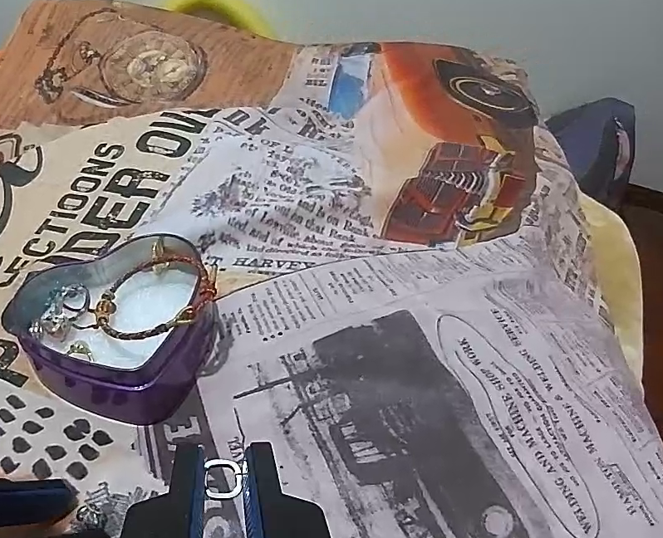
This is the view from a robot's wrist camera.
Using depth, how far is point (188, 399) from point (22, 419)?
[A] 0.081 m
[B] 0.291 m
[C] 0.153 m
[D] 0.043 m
A
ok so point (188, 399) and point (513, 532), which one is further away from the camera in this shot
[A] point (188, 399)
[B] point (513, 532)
A
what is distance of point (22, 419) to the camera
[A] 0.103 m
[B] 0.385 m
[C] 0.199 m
C
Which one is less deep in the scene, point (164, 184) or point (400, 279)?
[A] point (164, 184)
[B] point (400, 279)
B
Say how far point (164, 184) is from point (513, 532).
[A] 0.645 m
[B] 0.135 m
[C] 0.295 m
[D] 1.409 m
C
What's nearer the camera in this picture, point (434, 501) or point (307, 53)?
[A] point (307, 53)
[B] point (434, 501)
B
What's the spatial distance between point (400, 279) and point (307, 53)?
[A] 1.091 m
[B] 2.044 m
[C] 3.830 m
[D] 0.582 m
D
